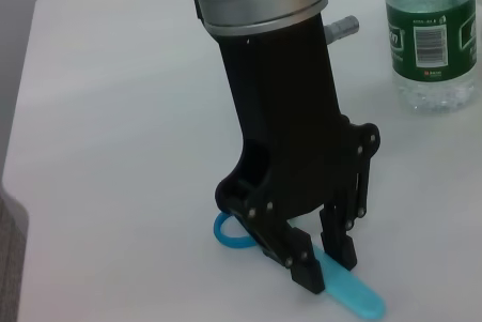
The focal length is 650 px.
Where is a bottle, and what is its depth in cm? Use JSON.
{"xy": [431, 0], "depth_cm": 41.0}
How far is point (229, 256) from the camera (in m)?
0.381
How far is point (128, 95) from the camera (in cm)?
55.9
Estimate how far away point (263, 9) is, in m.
0.271
